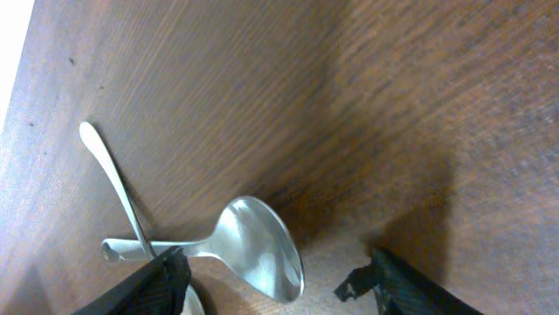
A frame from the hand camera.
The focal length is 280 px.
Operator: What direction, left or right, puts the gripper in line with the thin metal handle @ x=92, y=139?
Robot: left
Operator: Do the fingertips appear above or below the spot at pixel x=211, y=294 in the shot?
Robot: above
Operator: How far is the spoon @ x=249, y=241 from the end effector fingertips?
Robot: 2.5 centimeters
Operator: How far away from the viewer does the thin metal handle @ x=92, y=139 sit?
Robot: 19.8 centimeters
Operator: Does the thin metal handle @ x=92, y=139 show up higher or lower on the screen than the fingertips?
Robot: higher
